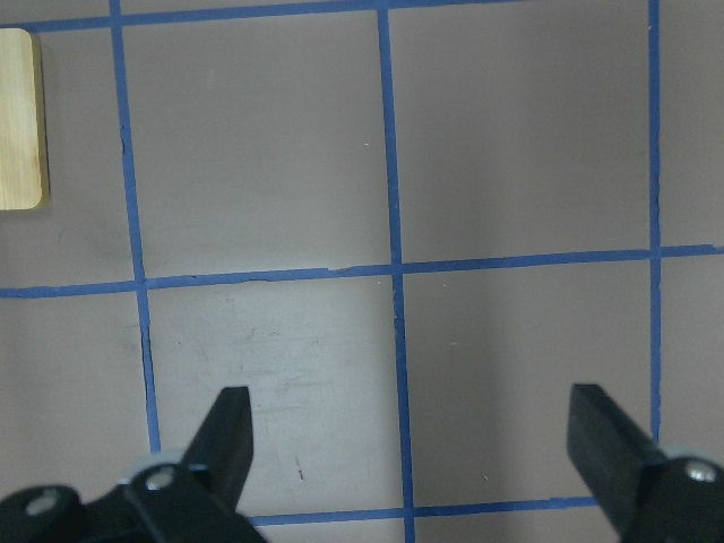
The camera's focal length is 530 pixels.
Estimate the camera's range to point [419, 242]. Measure in cm.
49.5 centimeters
Give me the depth of point [445, 215]. Measure in cm.
49.2 centimeters
Tell me how far into the scene point [427, 389] sits, measured from the camera. Measure in cm.
50.8 centimeters
how far away is point [229, 146] from the camera in this shot
Measure in cm.
48.7 centimeters
Point [450, 393]: less than 40 centimeters from camera? Reply YES or NO.
NO
Given point [639, 456] and point [698, 284], return the one farther from the camera.
Point [698, 284]
